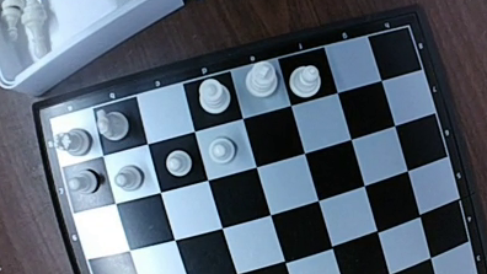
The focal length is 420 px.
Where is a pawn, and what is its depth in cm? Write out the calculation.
Location: (304, 80)
Edge pixels: (305, 66), (305, 97)
Apparent size = 97 - 66 = 31 px
Physical size ~ 1.9 cm
Distance from the camera = focal length * physical size / apparent size = 420 * 1.9 / 31 = 25.7 cm
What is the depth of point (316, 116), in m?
0.266
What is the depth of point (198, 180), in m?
0.249
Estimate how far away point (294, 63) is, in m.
0.270
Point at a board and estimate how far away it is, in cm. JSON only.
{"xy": [344, 199], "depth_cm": 26.0}
